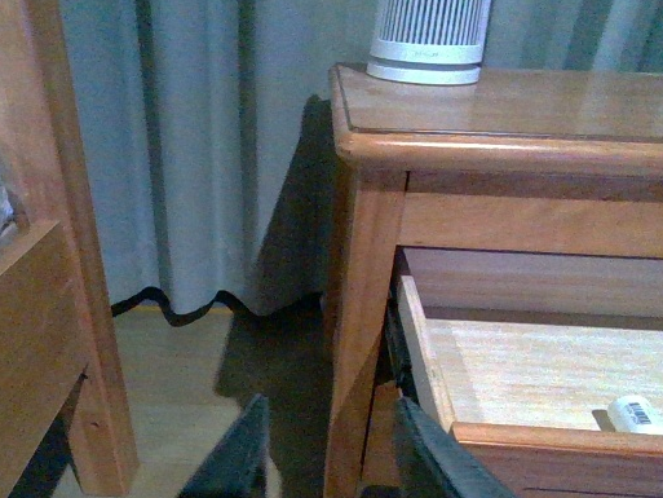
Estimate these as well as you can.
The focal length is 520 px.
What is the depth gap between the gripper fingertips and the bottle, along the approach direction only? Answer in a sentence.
The gripper's remaining advance to be level with the bottle is 182 mm.
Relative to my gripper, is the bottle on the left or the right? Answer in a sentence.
In the photo, the bottle is found to the right of the gripper.
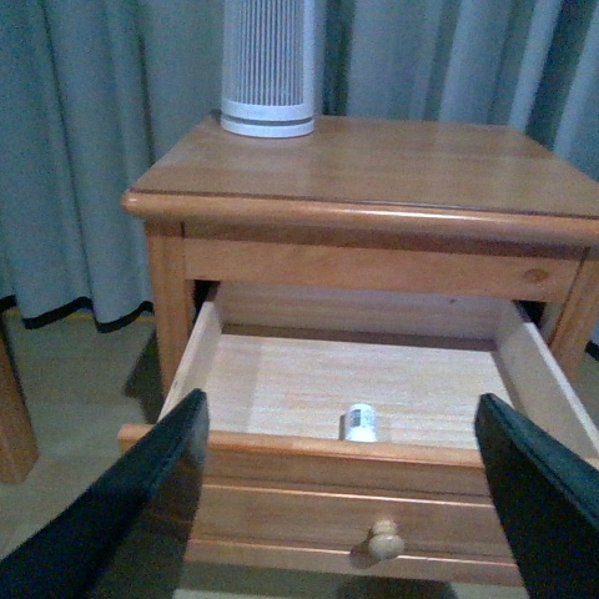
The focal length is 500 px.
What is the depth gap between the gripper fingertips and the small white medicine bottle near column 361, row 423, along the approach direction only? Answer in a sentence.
The gripper's remaining advance to be level with the small white medicine bottle near column 361, row 423 is 250 mm.
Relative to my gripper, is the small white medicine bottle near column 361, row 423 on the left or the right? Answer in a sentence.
In the photo, the small white medicine bottle near column 361, row 423 is found to the right of the gripper.
